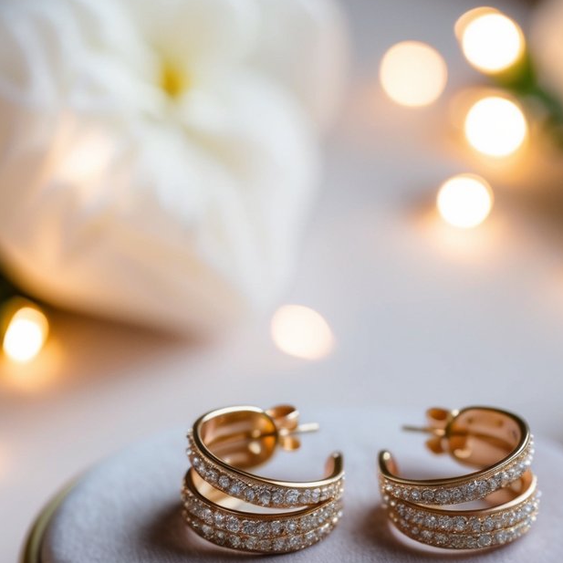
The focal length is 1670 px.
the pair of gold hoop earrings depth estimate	8 inches.
